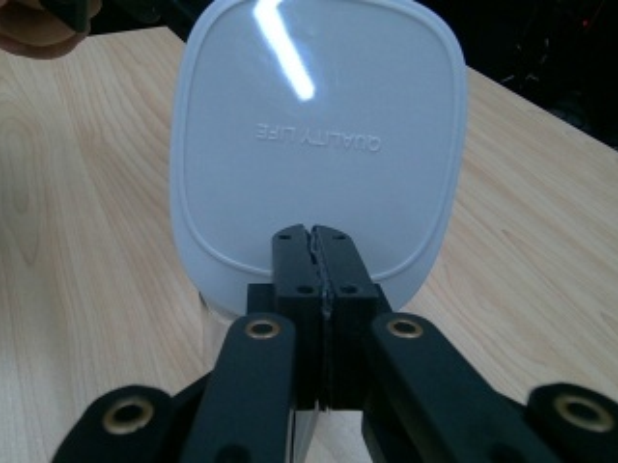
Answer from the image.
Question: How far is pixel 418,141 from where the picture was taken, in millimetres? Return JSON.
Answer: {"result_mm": 117}

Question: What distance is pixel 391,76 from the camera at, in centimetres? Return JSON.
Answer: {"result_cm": 11.2}

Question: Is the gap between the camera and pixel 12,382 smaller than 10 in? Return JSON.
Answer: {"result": true}

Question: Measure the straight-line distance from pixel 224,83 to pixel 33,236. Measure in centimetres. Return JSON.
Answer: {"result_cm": 21.2}

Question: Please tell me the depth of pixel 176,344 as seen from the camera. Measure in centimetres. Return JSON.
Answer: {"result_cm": 21.6}

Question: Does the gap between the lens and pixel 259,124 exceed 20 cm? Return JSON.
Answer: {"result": false}

